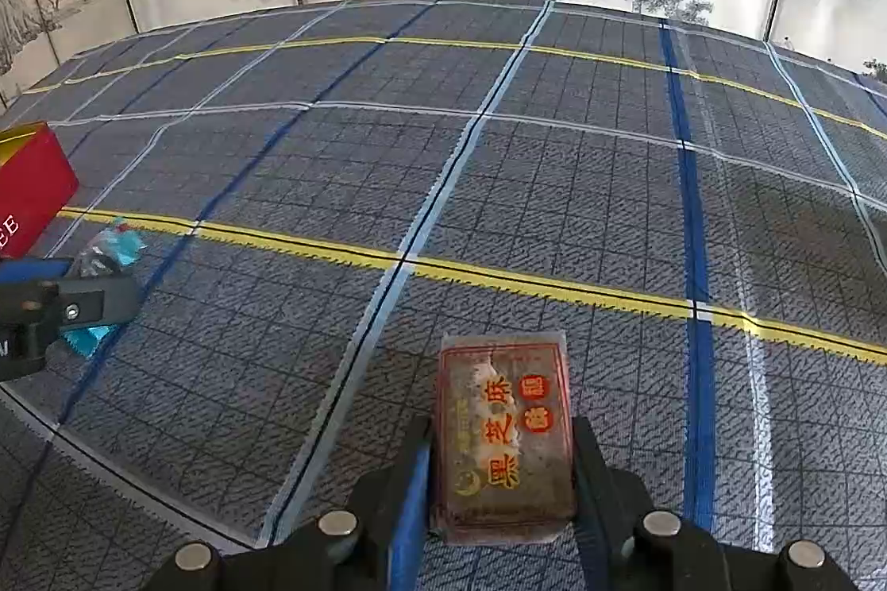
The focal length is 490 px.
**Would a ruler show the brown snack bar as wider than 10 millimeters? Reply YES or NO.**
YES

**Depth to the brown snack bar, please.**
It's about 107 millimeters away.

